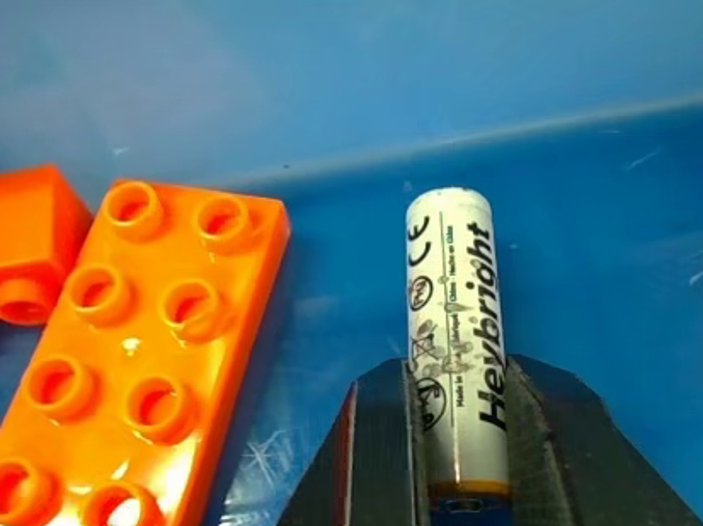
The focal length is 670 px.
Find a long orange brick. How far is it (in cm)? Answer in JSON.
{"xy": [128, 375], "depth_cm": 9.8}
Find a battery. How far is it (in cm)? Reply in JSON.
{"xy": [455, 336], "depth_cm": 9.7}
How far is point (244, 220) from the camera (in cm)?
10.5
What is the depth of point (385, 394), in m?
0.09
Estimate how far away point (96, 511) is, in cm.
8.9
